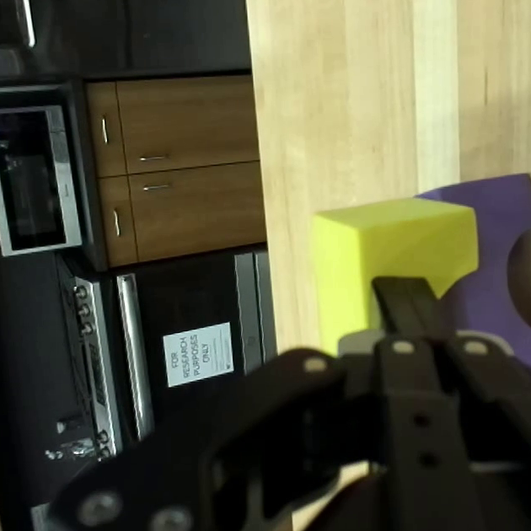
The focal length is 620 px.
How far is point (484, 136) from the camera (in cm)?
23.2
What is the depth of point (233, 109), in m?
2.492
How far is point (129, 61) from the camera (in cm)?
218.1
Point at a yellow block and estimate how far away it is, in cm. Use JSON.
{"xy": [406, 238], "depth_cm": 17.2}
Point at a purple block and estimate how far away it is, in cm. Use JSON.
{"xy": [478, 302], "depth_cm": 19.2}
